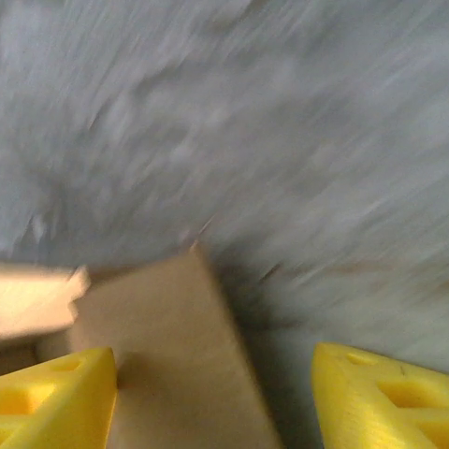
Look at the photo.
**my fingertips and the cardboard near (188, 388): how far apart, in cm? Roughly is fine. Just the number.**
1

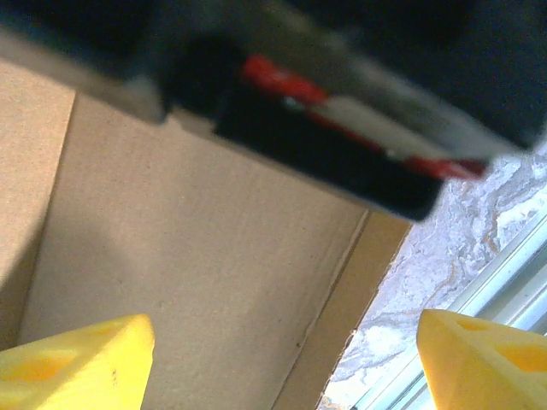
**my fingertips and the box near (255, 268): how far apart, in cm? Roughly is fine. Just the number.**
7

